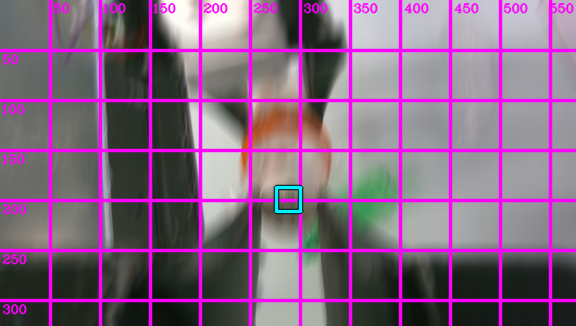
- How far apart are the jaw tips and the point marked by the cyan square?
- 8 mm
